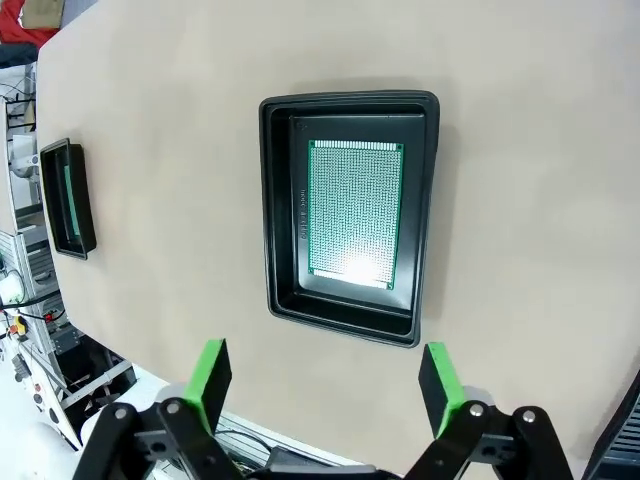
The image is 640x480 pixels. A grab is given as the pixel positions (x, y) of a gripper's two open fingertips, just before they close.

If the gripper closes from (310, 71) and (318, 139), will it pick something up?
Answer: Yes

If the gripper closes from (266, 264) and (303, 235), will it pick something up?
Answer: Yes

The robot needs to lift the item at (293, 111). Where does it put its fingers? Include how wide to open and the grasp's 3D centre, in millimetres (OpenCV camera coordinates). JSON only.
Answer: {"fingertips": [[260, 242], [309, 204]], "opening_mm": 65, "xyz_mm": [-33, -22, 316]}

